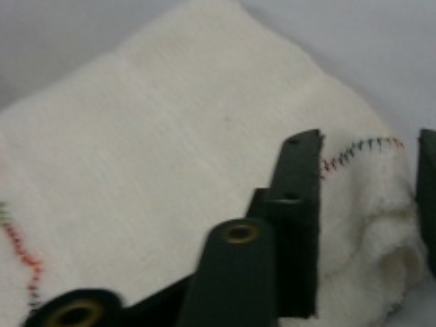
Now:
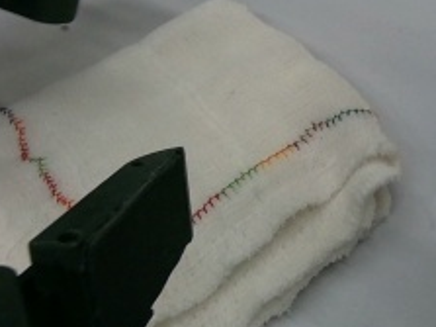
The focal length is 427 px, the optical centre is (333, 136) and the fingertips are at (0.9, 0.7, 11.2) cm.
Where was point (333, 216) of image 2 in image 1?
[354, 286]
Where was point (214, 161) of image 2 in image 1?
[207, 214]
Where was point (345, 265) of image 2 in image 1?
out of view
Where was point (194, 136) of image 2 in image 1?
[183, 178]
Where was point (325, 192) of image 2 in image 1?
[343, 256]
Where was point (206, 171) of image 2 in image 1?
[198, 226]
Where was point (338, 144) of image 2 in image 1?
[352, 188]
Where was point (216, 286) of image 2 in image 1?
out of view
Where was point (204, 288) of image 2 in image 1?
out of view
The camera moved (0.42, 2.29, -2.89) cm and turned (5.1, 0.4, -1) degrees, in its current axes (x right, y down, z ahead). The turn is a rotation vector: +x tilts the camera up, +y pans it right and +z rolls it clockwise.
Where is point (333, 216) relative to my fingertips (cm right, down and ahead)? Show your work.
Match in image 1: (354, 286)
Lens distortion: small
Without the rotation = (354, 286) rotated by (-5.1, -0.4, 1) degrees = (349, 330)
Disparity in y = 330 - 216 = 114 px
Pixels from centre = 330 - 136 = 194 px
Depth = (focal length * move down - pixels from centre * move ahead) / disparity = (427 * 2.29 - 194 * (-2.89)) / 114 = (977.83 - (-560.66)) / 114 = 1538.49 / 114 = 13.5 cm
Right of the camera = (x - centre x) * depth / focal length = (333 - 333) * 13.5 / 427 = 0.0 cm
Down from the camera = (y - centre y) * depth / focal length = (216 - 136) * 13.5 / 427 = 2.5 cm
From the fingertips = (right, down, depth) - fingertips = (0.0, 2.5, 13.5) - (0.9, 0.7, 11.2) = (-0.9, 1.8, 2.3) cm
Would the fingertips close on that exact spot? no
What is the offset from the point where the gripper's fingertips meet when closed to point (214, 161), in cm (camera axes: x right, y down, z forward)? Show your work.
Match in image 1: (207, 214)
Lens distortion: small
Without the rotation = (207, 214) rotated by (-5.1, -0.4, 1) degrees = (199, 252)
Disparity in y = 252 - 161 = 91 px
Pixels from centre = 252 - 136 = 116 px
Depth = (focal length * move down - pixels from centre * move ahead) / disparity = (427 * 2.29 - 116 * (-2.89)) / 91 = (977.83 - (-335.24)) / 91 = 1313.07 / 91 = 14.4 cm
Right of the camera = (x - centre x) * depth / focal length = (214 - 333) * 14.4 / 427 = -4.0 cm
Down from the camera = (y - centre y) * depth / focal length = (161 - 136) * 14.4 / 427 = 0.8 cm
From the fingertips = (right, down, depth) - fingertips = (-4.0, 0.8, 14.4) - (0.9, 0.7, 11.2) = (-4.9, 0.1, 3.2) cm
Would the fingertips close on that exact spot? no
